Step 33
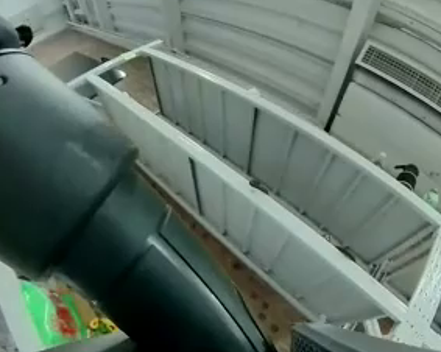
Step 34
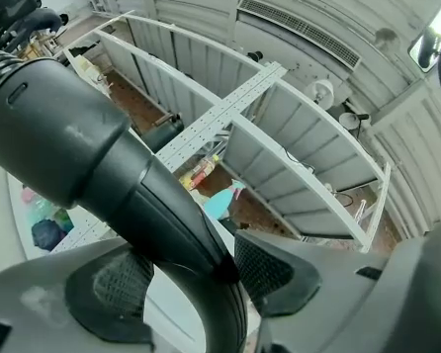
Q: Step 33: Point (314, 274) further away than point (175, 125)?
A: No.
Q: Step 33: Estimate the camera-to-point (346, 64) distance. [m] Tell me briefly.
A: It's about 1.42 metres away.
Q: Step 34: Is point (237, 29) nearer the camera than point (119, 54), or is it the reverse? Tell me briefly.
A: Should be point (119, 54).
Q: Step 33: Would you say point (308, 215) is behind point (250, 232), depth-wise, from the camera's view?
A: Yes.
